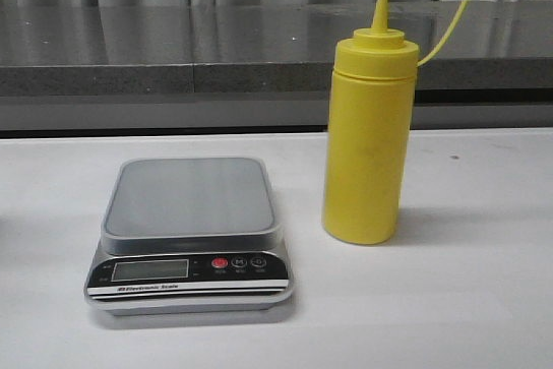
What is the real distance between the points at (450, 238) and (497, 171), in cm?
16.8
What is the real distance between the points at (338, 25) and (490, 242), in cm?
98.8
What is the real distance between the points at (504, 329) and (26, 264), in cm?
35.5
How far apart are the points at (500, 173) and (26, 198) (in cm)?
50.2
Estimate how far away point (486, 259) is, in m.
0.399
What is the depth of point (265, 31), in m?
1.291
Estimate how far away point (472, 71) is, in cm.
63.0
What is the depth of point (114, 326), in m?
0.338
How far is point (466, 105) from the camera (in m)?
0.681
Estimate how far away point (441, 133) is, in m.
0.655
